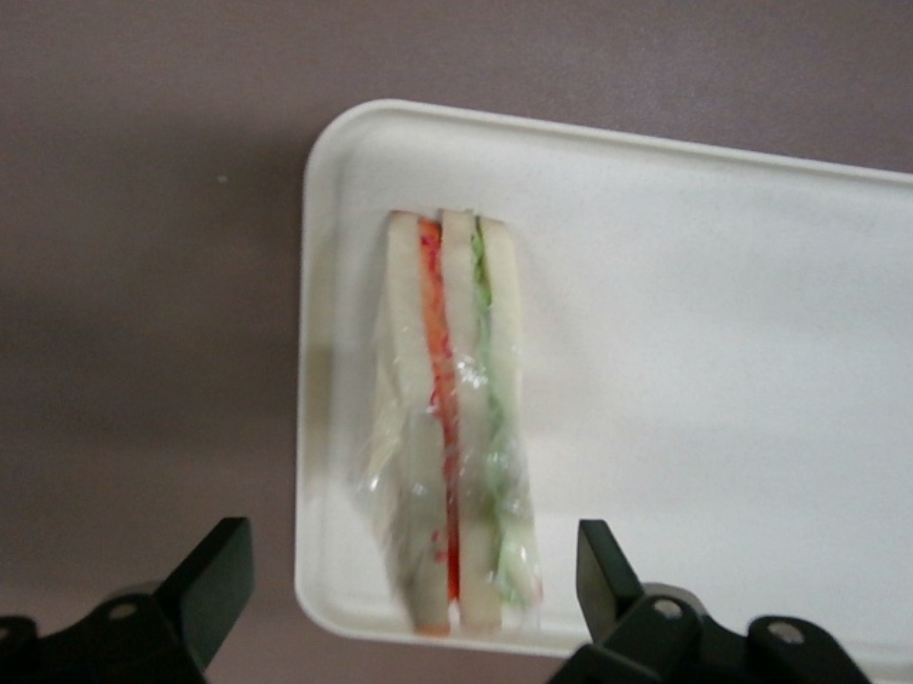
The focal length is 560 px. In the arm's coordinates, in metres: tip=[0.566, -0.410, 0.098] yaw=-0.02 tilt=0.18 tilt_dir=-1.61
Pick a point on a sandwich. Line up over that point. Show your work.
Sandwich: at (457, 426)
Going straight down, the gripper lands at: (425, 466)
Offset right in the picture: about 0.011 m
Offset up in the picture: about 0.009 m
Picture right, in the arm's axes = (cos(yaw), sin(yaw)) = (cos(-0.02), sin(-0.02)) = (1.000, -0.020)
Picture up, in the arm's axes = (-sin(yaw), cos(yaw)) = (0.020, 1.000)
Move = offset right * picture right + offset up * picture up = 0.011 * (1.000, -0.020) + 0.009 * (0.020, 1.000) = (0.011, 0.009) m
Target = tip + move = (0.566, -0.410) + (0.011, 0.009) = (0.577, -0.401) m
Length of the move = sqrt(0.011^2 + 0.009^2) = 0.014 m
Lined up before the move (within 0.02 m)? 0.014 < 0.02, so yes
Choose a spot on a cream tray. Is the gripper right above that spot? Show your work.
Cream tray: at (685, 356)
Going straight down, the gripper lands at: (425, 466)
Offset right in the picture: about 0.114 m
Offset up in the picture: about 0.016 m
Picture right, in the arm's axes = (cos(yaw), sin(yaw)) = (cos(-0.02), sin(-0.02)) = (1.000, -0.020)
Picture up, in the arm's axes = (-sin(yaw), cos(yaw)) = (0.020, 1.000)
Move = offset right * picture right + offset up * picture up = 0.114 * (1.000, -0.020) + 0.016 * (0.020, 1.000) = (0.114, 0.014) m
Target = tip + move = (0.566, -0.410) + (0.114, 0.014) = (0.680, -0.396) m
Length of the move = sqrt(0.114^2 + 0.014^2) = 0.115 m
Lined up (within 0.02 m)? 0.115 >= 0.02, so no
